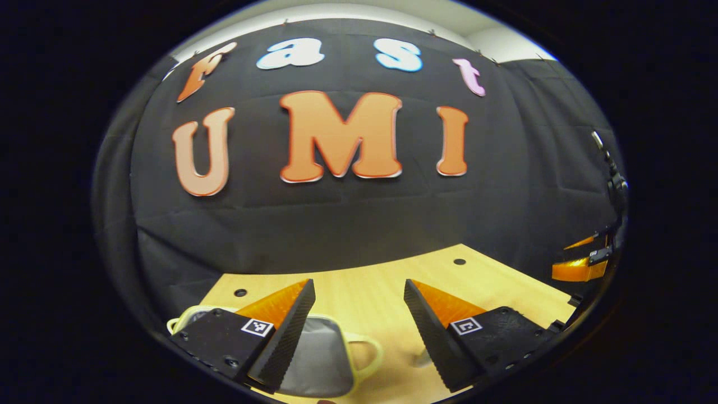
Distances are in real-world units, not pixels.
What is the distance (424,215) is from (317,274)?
0.456 meters

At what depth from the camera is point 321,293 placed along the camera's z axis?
49.3 cm

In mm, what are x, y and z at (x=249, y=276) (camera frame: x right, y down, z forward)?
(-422, 317, 555)

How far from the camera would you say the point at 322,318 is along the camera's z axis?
326 mm

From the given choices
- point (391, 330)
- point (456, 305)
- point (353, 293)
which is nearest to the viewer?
point (456, 305)

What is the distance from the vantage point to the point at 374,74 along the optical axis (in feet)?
1.310

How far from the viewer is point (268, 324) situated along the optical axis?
7.1 cm

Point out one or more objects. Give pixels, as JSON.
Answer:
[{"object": "wooden table", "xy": [381, 281]}, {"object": "open suitcase", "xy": [320, 359]}]

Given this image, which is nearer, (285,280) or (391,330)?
(391,330)

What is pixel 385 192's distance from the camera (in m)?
0.557

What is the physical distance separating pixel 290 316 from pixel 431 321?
3.48 inches

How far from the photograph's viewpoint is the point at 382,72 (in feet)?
1.305

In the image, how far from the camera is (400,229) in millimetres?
623

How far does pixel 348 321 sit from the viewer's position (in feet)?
1.228

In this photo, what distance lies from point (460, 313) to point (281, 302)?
4.86 inches

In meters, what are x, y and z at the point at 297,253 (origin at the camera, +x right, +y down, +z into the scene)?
(-0.219, 0.198, 0.593)

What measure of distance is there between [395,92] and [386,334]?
0.738 metres

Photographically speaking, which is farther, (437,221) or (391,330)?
(437,221)
